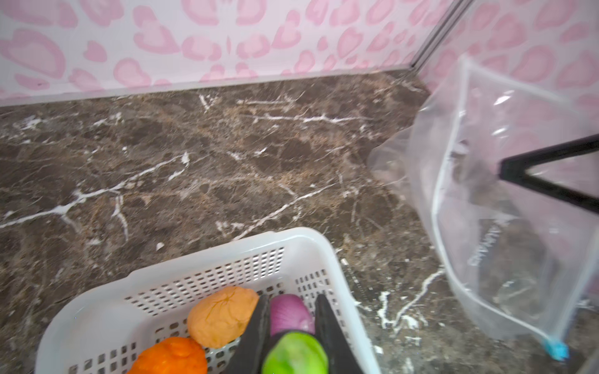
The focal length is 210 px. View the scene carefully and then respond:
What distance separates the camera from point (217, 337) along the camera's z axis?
0.226 m

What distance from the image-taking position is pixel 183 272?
0.690 feet

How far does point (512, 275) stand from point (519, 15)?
0.539 metres

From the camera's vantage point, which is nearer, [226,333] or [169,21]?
[226,333]

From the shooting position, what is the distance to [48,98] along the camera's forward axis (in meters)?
0.365

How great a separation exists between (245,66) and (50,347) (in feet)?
1.659

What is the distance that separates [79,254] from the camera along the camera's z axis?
28.1 cm

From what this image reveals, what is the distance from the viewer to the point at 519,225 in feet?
1.546

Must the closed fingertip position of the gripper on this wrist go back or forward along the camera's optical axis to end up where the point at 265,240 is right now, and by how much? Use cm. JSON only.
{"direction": "forward", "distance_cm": 14.1}

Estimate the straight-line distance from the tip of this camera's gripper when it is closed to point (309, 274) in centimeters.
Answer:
18.8

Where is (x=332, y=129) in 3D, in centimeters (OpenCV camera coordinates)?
(9.2, -12.1, 47.4)

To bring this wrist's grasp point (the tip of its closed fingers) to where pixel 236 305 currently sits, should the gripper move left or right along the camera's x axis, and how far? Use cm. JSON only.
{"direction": "left", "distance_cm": 6.3}

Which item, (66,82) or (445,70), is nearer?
(66,82)

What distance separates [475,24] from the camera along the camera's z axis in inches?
21.53

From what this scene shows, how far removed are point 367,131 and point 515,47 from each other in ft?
1.300

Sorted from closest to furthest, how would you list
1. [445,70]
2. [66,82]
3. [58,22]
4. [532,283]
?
[58,22], [66,82], [532,283], [445,70]

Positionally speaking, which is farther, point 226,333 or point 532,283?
point 532,283

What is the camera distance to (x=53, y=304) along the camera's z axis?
10.06 inches

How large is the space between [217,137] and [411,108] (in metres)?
0.505

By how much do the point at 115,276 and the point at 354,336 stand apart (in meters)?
0.308

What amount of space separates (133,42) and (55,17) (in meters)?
0.092

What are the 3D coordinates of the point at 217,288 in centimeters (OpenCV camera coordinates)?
(-9.5, 12.2, 26.9)

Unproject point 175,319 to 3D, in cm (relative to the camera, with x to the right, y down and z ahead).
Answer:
(-14.9, 16.0, 26.9)

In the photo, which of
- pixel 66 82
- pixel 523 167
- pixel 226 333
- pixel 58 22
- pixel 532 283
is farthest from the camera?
pixel 532 283

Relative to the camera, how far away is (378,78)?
59.3 centimetres

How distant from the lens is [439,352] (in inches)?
12.77

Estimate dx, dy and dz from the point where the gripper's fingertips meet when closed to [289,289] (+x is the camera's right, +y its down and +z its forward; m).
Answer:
(-0.002, 0.092, 0.218)
